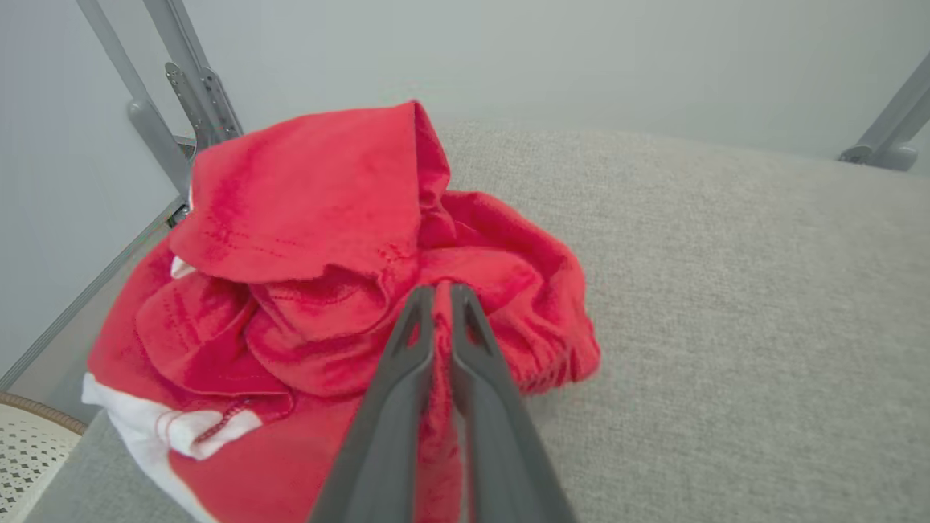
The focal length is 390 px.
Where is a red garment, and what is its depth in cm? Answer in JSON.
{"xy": [301, 200], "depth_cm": 14.9}
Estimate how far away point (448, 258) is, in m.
0.151
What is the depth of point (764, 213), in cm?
20.7
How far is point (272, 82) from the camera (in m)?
0.658
